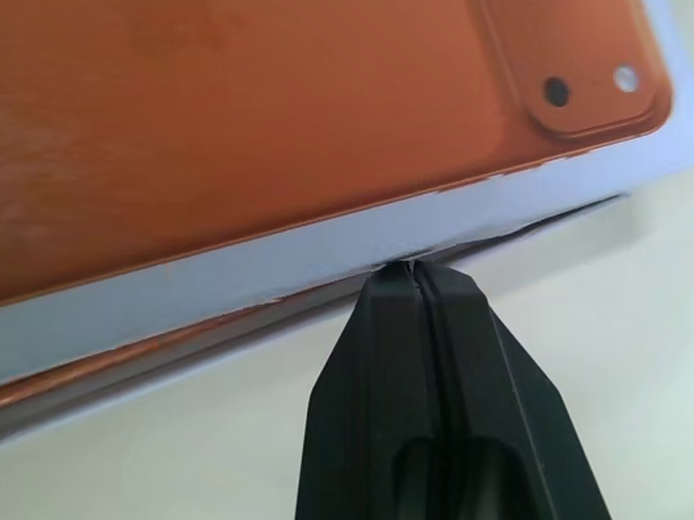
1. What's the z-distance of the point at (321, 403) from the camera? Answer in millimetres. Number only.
66
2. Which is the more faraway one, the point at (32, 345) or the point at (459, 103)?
point at (459, 103)
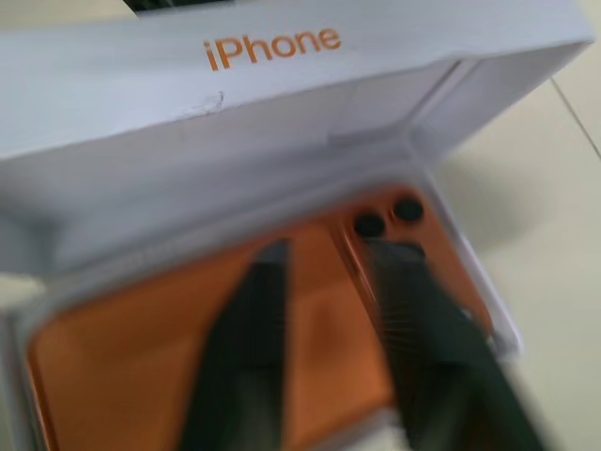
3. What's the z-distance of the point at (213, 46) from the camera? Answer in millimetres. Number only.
95
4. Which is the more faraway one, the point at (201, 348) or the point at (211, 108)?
point at (211, 108)
